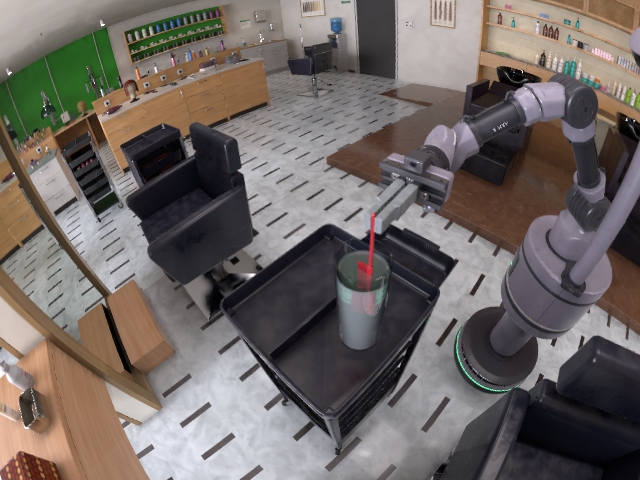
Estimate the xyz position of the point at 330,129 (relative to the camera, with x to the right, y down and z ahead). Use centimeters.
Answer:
(13.2, -138.5, 343.7)

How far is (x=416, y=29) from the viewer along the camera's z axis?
4277mm

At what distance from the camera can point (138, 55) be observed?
4412 mm

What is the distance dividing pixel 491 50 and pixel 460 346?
4909 millimetres

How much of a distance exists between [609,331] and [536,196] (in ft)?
4.467

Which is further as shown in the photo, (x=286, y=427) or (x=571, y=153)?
(x=571, y=153)

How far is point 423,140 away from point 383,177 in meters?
2.817

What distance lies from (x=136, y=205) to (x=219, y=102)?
118.21 inches

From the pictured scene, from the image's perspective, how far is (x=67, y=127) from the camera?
3659 millimetres

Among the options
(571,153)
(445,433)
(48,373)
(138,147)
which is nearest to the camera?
(48,373)

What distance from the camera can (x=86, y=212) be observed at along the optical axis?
271.1 centimetres

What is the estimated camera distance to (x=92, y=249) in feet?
7.197

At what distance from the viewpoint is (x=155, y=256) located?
107.7cm

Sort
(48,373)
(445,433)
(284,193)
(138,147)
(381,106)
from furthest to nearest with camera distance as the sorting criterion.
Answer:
1. (381,106)
2. (284,193)
3. (138,147)
4. (445,433)
5. (48,373)

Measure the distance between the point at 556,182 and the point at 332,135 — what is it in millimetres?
2604

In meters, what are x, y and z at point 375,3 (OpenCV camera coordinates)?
(1.134, -4.833, 4.432)

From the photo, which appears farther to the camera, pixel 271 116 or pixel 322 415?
pixel 271 116

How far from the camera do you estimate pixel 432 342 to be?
4.576 feet

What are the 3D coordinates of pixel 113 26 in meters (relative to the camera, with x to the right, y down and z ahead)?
(-4.219, -4.362, 3.648)

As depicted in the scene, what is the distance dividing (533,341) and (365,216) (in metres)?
1.259

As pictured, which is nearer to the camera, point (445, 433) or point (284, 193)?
point (445, 433)

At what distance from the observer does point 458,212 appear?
1996mm

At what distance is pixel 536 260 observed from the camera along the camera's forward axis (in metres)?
0.657
